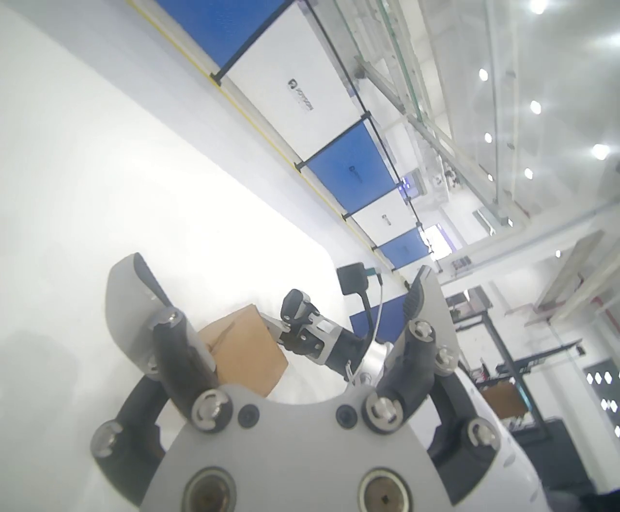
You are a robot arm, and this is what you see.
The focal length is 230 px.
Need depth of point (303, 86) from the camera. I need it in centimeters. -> About 256.0 cm
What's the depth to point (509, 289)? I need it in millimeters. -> About 5726 mm
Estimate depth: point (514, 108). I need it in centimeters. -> About 395.5 cm
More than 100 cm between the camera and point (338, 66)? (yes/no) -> Yes
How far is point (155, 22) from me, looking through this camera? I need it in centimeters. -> About 186.9 cm
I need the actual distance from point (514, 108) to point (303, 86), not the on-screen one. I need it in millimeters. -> About 4249 mm
